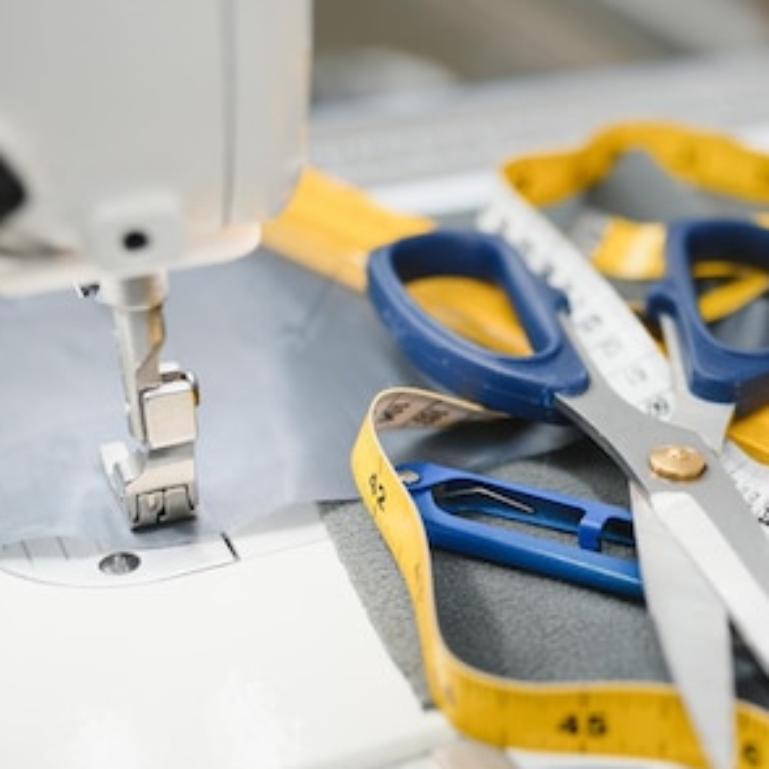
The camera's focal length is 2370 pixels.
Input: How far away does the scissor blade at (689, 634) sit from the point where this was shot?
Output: I'd say 483 mm.
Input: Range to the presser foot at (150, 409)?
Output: Depth: 510 mm.
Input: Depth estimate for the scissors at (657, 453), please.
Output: Around 526 mm.
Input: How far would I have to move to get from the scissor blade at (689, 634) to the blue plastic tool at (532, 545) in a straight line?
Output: ~49 mm
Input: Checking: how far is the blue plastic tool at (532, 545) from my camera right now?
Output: The camera is 514 mm from the blue plastic tool at (532, 545).
